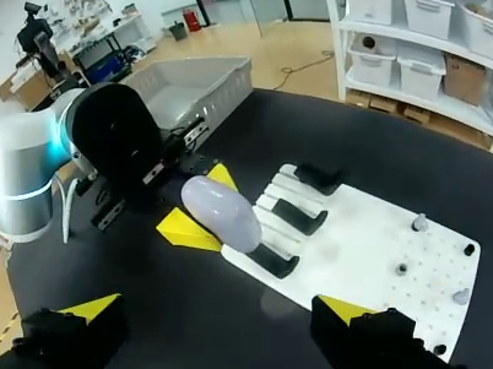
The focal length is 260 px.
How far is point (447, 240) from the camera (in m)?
0.220
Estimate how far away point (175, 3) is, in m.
3.401
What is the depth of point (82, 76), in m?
2.695
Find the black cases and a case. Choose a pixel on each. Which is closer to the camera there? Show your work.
Black cases: at (275, 260), depth ≈ 26.2 cm
Case: at (220, 213), depth ≈ 14.0 cm
Compare the depths: 14.0 < 26.2
Answer: case
